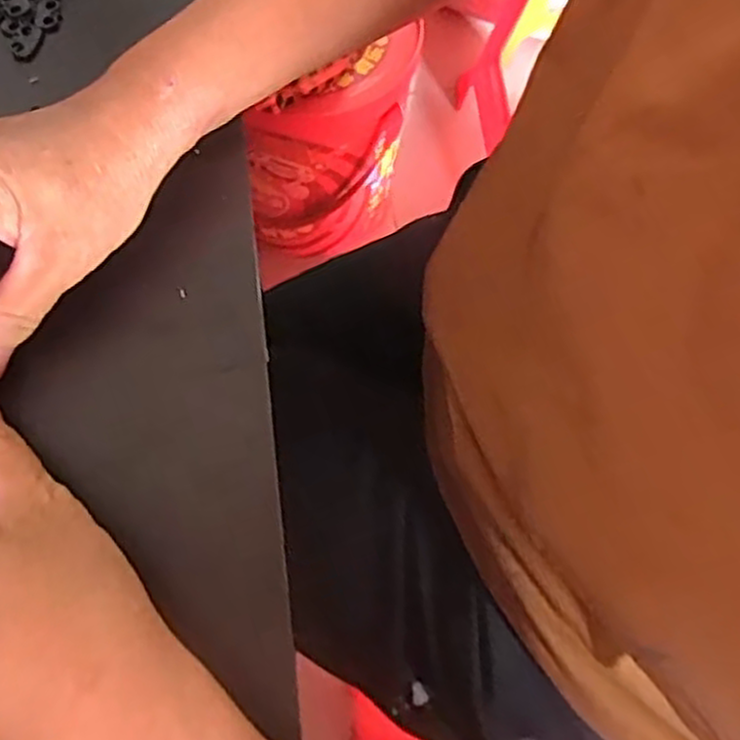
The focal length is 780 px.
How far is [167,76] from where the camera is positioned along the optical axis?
0.873 ft

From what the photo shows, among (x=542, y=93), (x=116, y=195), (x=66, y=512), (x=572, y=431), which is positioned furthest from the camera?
(x=542, y=93)

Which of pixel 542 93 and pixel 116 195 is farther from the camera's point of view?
pixel 542 93

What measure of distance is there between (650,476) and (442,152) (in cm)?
109.2

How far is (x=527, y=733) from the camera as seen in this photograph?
0.389m

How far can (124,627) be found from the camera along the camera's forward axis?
0.216m

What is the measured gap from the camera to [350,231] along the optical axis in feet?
3.621

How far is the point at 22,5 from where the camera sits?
1.083ft

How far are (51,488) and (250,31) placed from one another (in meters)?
0.180

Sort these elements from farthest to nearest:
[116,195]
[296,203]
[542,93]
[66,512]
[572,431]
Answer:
[296,203]
[542,93]
[572,431]
[116,195]
[66,512]

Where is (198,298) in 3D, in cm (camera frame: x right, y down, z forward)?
(-6.7, -2.9, 29.7)

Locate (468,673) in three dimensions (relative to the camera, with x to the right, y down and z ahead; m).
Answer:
(0.039, 0.127, 0.397)

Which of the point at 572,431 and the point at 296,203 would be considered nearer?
the point at 572,431

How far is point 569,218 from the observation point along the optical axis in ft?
0.980

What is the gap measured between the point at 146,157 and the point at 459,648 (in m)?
0.264

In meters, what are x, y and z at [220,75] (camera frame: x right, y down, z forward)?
(-0.056, -0.112, 0.274)

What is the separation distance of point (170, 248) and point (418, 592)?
0.204m

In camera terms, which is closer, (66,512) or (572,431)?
(66,512)

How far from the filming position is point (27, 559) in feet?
0.699

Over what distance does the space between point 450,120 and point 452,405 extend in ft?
3.240

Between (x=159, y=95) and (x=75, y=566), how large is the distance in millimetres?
159

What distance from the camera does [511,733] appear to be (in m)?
0.391

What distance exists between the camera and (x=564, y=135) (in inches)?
12.20
